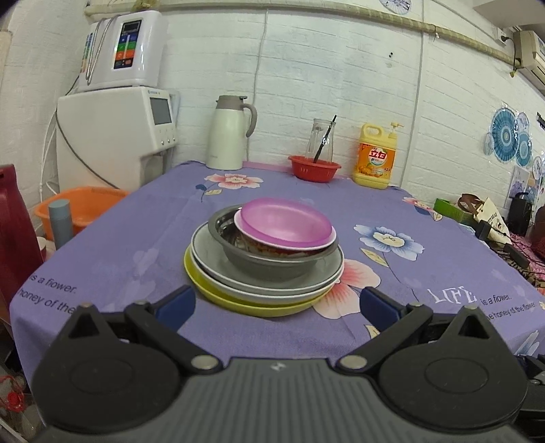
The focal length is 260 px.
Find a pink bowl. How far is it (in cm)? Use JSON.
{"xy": [286, 225], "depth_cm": 31.1}
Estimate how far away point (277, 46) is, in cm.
78.7
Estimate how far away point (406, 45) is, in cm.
78.2
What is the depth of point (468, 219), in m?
0.872
